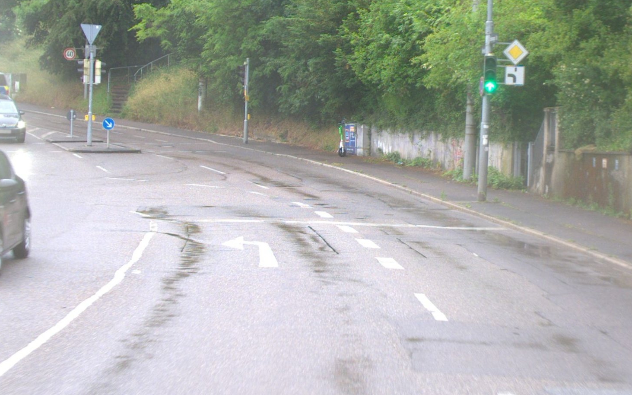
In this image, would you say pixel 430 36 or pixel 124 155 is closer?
pixel 430 36

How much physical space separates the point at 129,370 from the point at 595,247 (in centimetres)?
1407

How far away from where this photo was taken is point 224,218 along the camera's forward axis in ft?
94.5

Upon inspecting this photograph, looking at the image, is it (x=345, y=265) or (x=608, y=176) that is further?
(x=608, y=176)

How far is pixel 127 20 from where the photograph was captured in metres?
74.8

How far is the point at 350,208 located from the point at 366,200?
84.1 inches

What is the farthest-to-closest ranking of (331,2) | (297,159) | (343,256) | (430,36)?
(297,159) → (331,2) → (430,36) → (343,256)

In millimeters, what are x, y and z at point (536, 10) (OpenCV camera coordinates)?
(5478, -4606, 36578)

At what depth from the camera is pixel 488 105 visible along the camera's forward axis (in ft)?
128

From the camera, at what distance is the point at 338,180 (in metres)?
43.3

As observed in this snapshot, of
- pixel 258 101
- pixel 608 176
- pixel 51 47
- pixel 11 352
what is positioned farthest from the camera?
pixel 51 47

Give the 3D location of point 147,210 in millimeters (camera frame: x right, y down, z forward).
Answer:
(-3518, 267, 30982)

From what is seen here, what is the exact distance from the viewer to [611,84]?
31.5m

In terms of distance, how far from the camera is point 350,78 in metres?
51.0

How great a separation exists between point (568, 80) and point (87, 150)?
86.0 ft

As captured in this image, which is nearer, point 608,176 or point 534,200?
point 608,176

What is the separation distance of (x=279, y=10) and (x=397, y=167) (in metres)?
11.8

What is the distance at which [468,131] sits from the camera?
41784mm

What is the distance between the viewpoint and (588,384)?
10.6 m

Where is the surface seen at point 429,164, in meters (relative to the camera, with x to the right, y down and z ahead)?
(3.52, -1.03, 45.97)

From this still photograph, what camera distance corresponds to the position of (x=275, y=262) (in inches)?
782

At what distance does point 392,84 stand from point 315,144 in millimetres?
13188

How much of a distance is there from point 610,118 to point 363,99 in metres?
21.0
